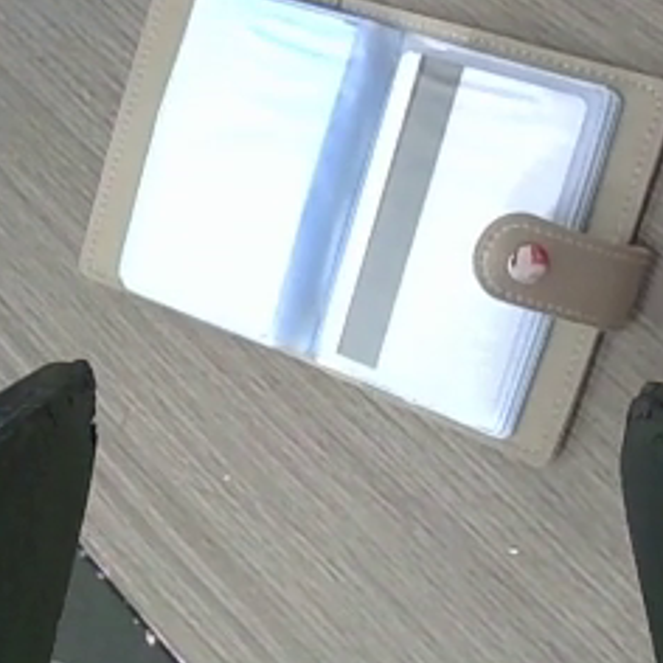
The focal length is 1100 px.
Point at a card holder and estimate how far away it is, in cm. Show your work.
Position in the image: (327, 161)
Edge pixels: (332, 372), (431, 21)
Span in pixels = √((431 - 332)² + (372 - 21)²) = 365 px
Physical span ≈ 10.1 cm
Depth = focal length × physical span / span in pixels = 1100 × 10.1 / 365 = 30.4 cm
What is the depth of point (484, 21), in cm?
29.8
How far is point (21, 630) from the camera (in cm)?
12.0
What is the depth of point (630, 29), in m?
0.280
